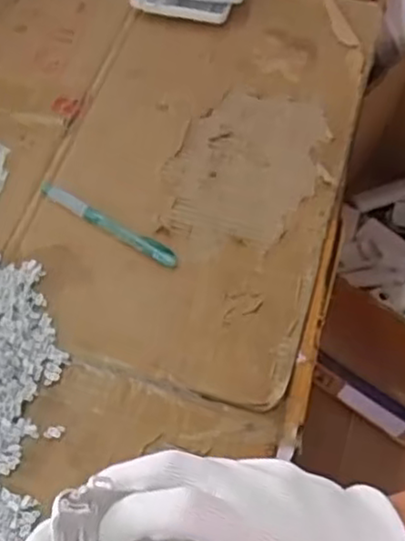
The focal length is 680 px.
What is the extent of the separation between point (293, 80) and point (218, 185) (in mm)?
135

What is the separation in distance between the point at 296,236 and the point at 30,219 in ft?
0.680

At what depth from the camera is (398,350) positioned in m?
0.716

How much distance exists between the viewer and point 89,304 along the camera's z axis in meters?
0.490

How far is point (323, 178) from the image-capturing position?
1.868 feet

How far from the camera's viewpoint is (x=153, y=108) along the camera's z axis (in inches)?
24.15

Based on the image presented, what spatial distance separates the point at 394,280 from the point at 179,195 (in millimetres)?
410

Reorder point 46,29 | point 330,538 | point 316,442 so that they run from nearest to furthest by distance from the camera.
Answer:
point 330,538 < point 46,29 < point 316,442

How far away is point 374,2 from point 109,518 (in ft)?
1.881

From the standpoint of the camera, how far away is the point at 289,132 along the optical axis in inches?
23.75

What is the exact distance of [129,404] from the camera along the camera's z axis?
1.485ft

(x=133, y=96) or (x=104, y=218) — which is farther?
(x=133, y=96)

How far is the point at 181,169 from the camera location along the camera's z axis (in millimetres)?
573

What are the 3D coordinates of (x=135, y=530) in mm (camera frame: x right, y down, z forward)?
(-29, 111, 281)

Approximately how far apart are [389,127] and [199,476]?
0.694 meters

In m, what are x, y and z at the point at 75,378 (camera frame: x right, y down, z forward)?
(-0.088, 0.075, 0.460)

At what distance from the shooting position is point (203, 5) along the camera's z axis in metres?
0.653

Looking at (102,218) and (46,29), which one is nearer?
(102,218)

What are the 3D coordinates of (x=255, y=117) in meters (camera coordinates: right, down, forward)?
(0.044, -0.129, 0.612)

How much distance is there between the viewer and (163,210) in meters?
0.540

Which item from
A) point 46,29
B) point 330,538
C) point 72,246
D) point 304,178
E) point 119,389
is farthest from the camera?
point 46,29

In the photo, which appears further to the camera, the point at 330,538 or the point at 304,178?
the point at 304,178
